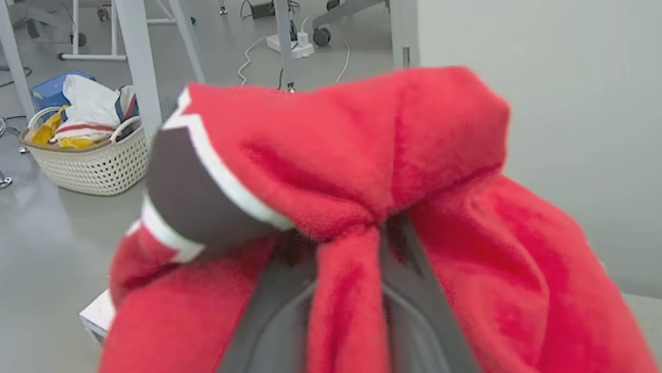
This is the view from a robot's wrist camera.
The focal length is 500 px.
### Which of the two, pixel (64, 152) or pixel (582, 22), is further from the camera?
Pixel (64, 152).

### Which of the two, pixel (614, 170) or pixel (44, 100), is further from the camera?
Pixel (44, 100).

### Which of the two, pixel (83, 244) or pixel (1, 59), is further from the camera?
Pixel (1, 59).

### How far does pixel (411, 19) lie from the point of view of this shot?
20.2 inches.

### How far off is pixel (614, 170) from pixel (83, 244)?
40.3 inches.

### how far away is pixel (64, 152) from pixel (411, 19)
36.6 inches.

